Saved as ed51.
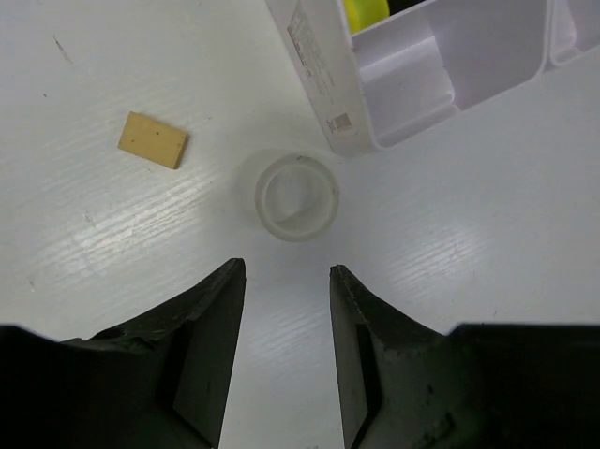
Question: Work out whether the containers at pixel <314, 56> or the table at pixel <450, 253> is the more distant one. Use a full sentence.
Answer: Seen from the camera, of the containers at pixel <314, 56> and the table at pixel <450, 253> the further one is the table.

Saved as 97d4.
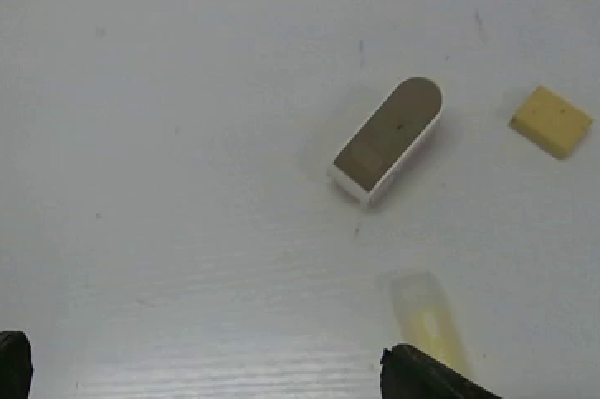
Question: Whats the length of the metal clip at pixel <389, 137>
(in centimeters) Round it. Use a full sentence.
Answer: In real life, the metal clip at pixel <389, 137> is about 6 centimeters long.

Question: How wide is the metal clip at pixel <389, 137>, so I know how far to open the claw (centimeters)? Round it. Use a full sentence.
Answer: In reality, the metal clip at pixel <389, 137> is 3 centimeters wide.

